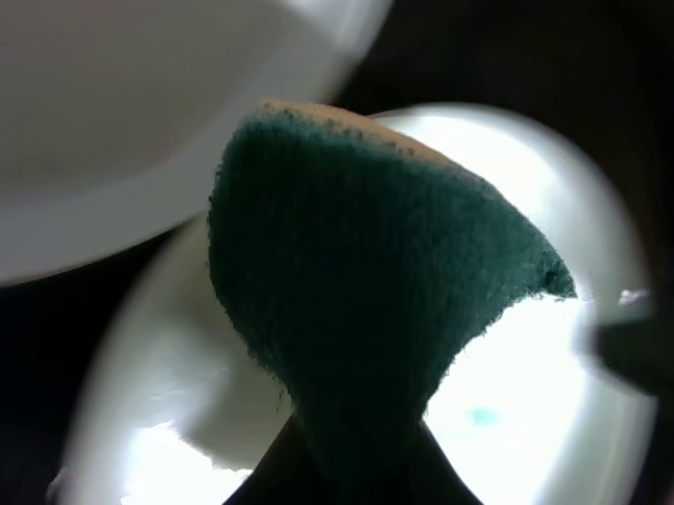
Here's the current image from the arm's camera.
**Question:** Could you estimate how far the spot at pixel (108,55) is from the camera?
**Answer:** 10.7 centimetres

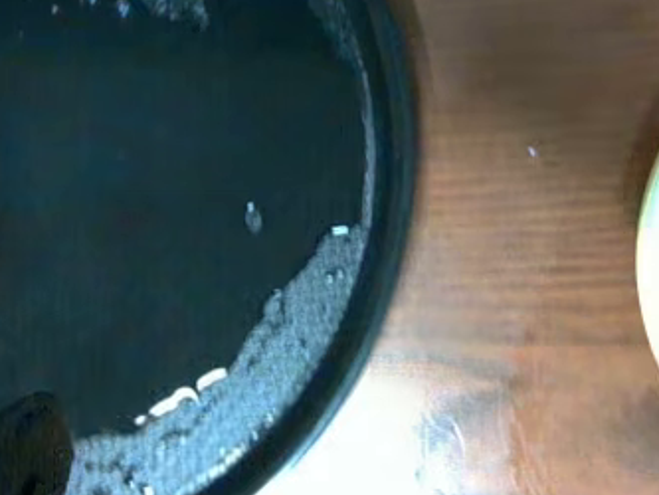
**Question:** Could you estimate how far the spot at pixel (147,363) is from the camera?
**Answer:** 27.3 centimetres

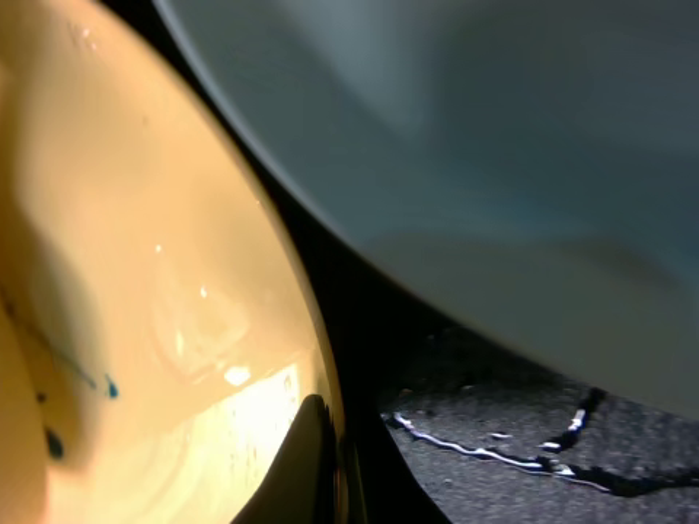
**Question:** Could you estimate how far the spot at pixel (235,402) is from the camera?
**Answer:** 10.1 centimetres

